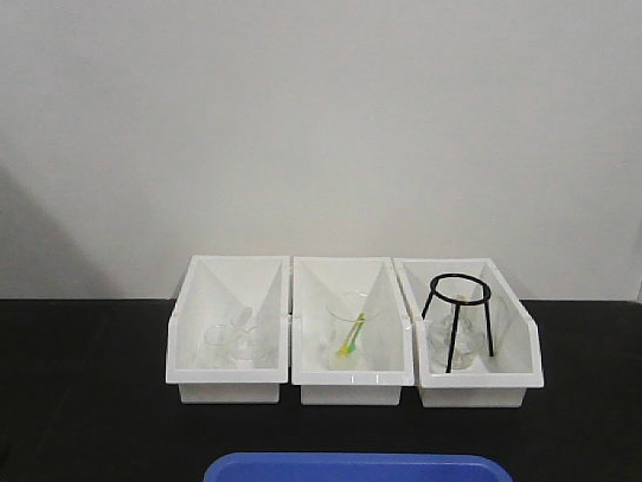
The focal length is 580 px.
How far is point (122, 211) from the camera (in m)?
0.947
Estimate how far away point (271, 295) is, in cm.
93.7
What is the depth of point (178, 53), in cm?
85.2
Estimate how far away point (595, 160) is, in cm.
91.7
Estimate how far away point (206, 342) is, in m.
0.895
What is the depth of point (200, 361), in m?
0.858
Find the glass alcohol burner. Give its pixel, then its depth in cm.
(441, 312), 93.9 cm
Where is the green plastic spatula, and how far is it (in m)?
(352, 348), 0.847 m
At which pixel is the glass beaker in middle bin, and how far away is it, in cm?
(350, 341), 83.4 cm
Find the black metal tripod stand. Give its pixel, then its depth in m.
(434, 281), 0.910 m
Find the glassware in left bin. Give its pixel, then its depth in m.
(230, 342), 0.879 m
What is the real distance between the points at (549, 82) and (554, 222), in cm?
23.1
